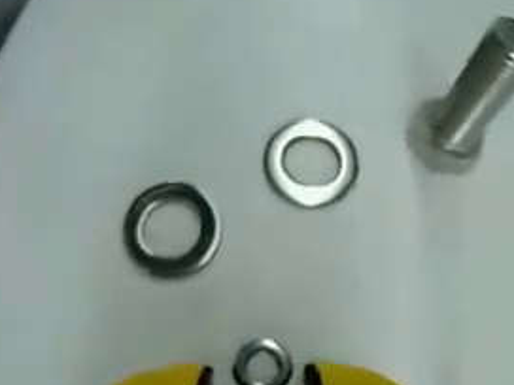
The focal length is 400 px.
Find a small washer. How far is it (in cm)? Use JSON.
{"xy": [310, 197], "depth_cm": 14.6}
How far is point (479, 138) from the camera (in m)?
0.134
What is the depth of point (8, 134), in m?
0.164
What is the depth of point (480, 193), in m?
0.145
